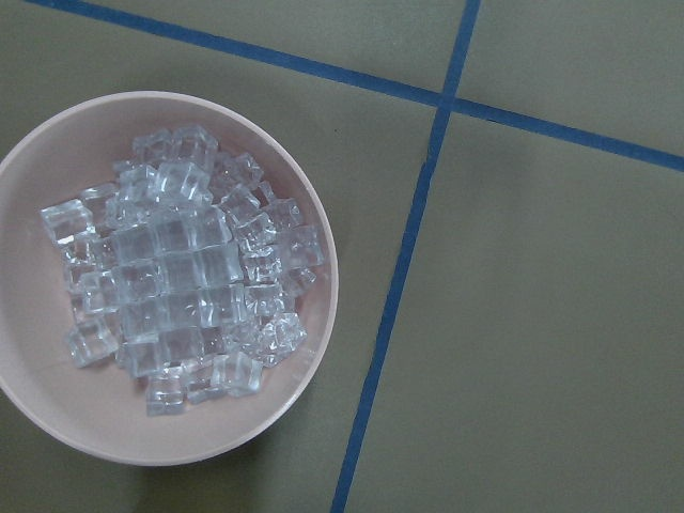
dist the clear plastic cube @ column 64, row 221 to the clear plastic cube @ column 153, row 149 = 73 millimetres.
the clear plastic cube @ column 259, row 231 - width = 23 millimetres.
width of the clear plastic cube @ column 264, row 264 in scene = 22 millimetres.
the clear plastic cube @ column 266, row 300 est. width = 23 millimetres.
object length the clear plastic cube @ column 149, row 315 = 31 millimetres.
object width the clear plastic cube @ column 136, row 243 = 25 millimetres.
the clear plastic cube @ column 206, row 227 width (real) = 22 millimetres.
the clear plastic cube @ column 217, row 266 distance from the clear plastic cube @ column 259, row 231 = 33 millimetres.
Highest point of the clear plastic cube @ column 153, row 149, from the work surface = 59 millimetres.
